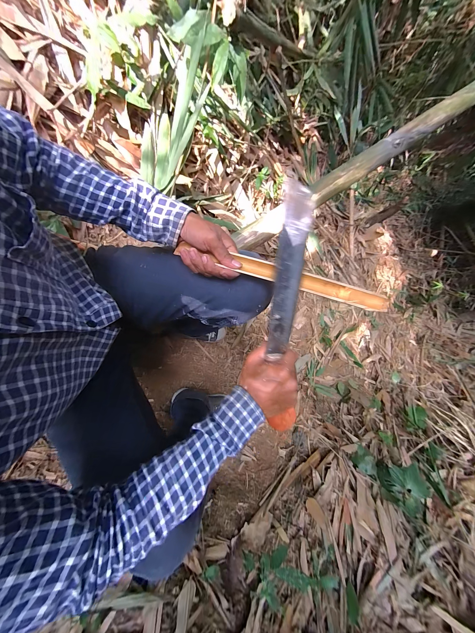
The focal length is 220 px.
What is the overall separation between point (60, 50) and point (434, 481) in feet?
6.530

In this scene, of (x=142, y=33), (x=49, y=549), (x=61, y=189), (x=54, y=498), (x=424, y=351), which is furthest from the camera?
(x=424, y=351)

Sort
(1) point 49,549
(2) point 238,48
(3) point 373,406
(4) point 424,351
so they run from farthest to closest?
(4) point 424,351
(3) point 373,406
(2) point 238,48
(1) point 49,549

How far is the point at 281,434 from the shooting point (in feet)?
2.924

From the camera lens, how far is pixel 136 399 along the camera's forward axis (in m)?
0.415

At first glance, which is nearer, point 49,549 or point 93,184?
point 49,549

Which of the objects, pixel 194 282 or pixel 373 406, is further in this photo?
pixel 373 406

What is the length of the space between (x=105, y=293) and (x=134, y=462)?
27.7 centimetres

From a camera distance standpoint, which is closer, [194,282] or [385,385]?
[194,282]

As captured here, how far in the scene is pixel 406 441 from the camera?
1208mm

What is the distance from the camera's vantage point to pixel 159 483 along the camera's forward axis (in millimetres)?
270

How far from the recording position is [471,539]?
2.950 feet

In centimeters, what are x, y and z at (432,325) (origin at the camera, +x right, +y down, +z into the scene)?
(199.1, 9.4, 222.2)

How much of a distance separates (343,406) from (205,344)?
89.3cm

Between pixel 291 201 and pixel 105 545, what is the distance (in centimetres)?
44.6

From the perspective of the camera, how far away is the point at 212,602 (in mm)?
508

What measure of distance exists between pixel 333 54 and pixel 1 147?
1.239m

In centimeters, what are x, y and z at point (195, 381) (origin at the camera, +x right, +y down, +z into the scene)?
(-14.9, 23.1, 77.9)

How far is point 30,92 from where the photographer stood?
20.09 inches

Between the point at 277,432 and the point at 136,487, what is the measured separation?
72.7 cm

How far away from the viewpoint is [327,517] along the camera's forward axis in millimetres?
781

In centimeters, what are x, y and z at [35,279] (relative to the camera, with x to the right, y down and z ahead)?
(-22.9, -4.2, 24.7)

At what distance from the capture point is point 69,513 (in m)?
0.219
